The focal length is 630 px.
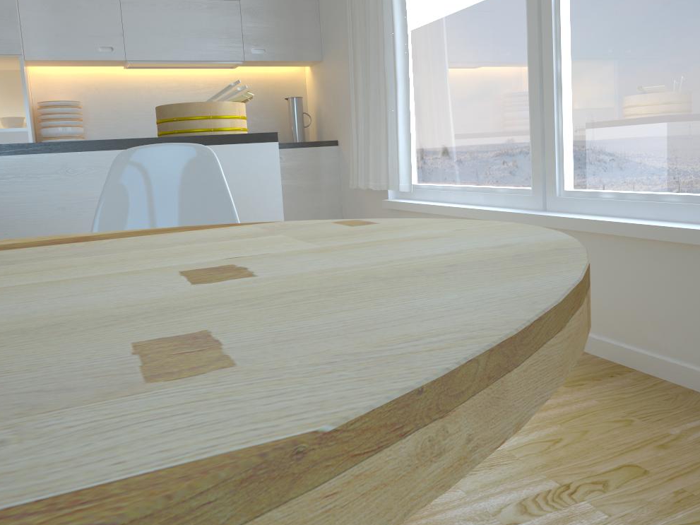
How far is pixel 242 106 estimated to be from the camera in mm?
2610

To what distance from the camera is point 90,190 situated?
2.27m

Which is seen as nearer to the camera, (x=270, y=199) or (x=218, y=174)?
(x=218, y=174)

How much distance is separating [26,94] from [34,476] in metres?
4.07

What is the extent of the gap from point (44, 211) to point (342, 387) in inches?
86.4

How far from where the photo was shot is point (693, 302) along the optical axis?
2.05 metres

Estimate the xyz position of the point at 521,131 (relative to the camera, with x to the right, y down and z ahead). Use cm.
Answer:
(79, -60, 284)

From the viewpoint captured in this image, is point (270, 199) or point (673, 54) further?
point (270, 199)

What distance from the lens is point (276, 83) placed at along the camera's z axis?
4900 mm

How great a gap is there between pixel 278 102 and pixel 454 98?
2031 millimetres

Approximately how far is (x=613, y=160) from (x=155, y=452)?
7.97 ft

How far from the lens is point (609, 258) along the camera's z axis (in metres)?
2.35

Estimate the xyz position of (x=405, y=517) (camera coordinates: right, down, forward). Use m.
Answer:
(0.03, 0.13, 0.32)

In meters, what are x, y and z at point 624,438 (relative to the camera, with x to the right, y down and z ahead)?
(0.77, 0.50, 1.79)

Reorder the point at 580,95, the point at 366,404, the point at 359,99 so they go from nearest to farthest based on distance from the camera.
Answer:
1. the point at 366,404
2. the point at 580,95
3. the point at 359,99

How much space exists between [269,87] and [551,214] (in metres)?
2.98

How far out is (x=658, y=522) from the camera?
1.40m

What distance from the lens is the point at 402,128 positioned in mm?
3510

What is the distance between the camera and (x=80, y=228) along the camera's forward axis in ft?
7.46

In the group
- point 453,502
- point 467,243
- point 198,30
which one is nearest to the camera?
point 467,243

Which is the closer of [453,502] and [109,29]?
[453,502]

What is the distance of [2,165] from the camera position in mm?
2143

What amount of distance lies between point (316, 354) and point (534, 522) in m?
1.26
